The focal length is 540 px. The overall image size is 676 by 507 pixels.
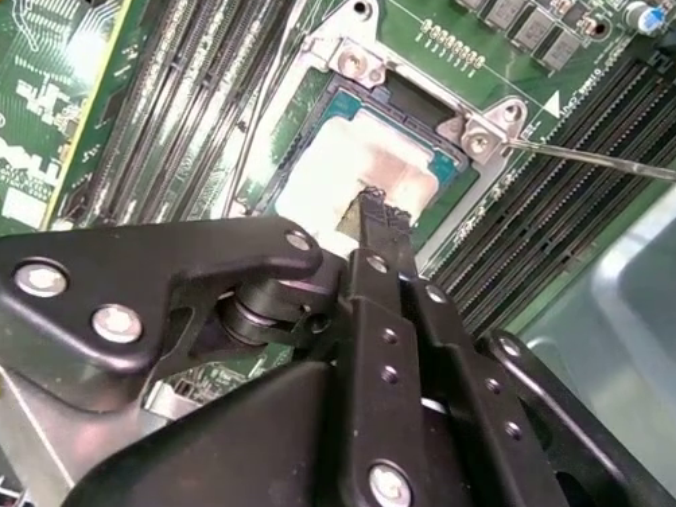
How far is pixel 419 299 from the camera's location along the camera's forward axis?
11.9cm

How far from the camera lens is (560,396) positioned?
0.360 feet

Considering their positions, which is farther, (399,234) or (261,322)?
(399,234)

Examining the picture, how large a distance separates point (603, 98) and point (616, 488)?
117 millimetres

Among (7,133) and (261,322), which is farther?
(7,133)

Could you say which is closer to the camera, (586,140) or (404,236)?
(404,236)

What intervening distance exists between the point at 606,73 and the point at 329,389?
0.450ft

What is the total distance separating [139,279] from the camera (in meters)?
0.079

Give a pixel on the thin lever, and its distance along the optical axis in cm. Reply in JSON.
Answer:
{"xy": [616, 163], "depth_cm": 12.6}

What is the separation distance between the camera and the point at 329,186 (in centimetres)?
17.2

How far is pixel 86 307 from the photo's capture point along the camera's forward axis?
2.69 inches

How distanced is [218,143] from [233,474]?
0.128m

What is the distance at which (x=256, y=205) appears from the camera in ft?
0.598

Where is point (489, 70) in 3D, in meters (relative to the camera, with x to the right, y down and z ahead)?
(0.045, -0.055, 0.161)

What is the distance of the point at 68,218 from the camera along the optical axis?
16.9 cm

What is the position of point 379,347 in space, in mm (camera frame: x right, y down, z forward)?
(7, 15, 87)

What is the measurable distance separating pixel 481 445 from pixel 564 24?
127 millimetres

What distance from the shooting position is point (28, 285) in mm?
67
